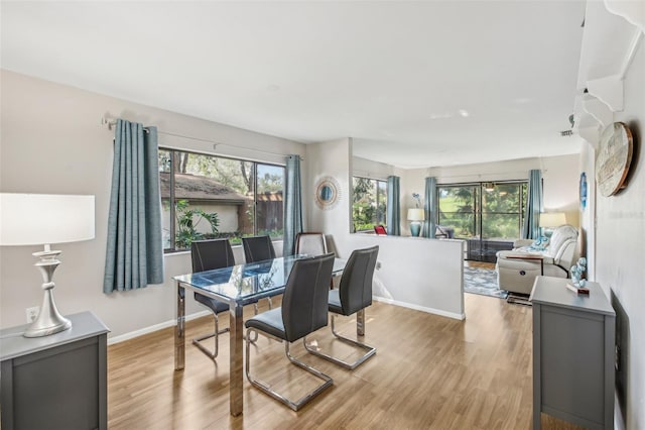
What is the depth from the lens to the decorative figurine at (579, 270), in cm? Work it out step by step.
Edge pixels: (580, 257), (578, 287)
Real span parallel to the image plane: about 20.1 cm
Span in pixels = sqrt((580 - 578)^2 + (287 - 257)^2) = 30 px
Focal length: about 300 px
Depth = focal length * real span / span in pixels = 300 * 20.1 / 30 = 201.0 cm
